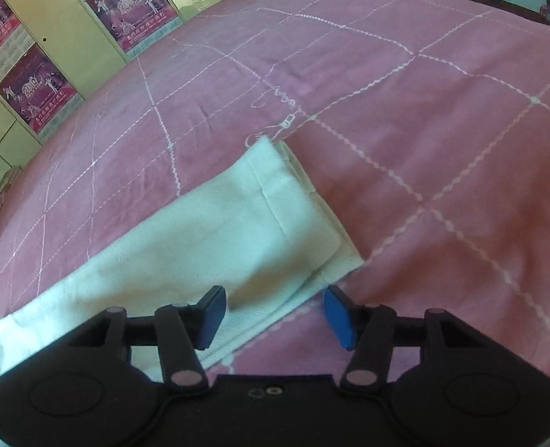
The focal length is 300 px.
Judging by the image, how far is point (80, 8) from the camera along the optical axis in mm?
1082

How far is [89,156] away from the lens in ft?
1.62

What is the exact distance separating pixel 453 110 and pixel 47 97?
2.01m

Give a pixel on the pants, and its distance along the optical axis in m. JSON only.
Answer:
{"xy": [219, 232], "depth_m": 0.218}

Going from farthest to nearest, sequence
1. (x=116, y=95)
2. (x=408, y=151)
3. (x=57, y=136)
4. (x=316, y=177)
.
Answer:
(x=57, y=136)
(x=116, y=95)
(x=316, y=177)
(x=408, y=151)

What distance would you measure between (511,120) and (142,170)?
0.41 meters

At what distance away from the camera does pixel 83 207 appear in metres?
0.40

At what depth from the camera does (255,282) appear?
0.590 ft

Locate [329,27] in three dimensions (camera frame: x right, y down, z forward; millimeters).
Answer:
(81, -292, 369)

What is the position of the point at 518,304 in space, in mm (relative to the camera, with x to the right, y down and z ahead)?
(124, 41, 109)

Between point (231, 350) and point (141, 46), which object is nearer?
point (231, 350)

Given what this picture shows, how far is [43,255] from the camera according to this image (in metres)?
0.40

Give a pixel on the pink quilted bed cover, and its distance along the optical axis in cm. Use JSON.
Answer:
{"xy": [442, 112], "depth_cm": 20.3}

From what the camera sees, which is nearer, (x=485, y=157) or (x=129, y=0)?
(x=485, y=157)

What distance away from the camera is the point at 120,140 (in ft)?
1.50

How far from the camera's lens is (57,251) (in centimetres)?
37.6

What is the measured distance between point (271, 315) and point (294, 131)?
174mm

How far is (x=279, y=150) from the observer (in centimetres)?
23.8

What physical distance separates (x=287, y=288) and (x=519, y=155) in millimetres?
183
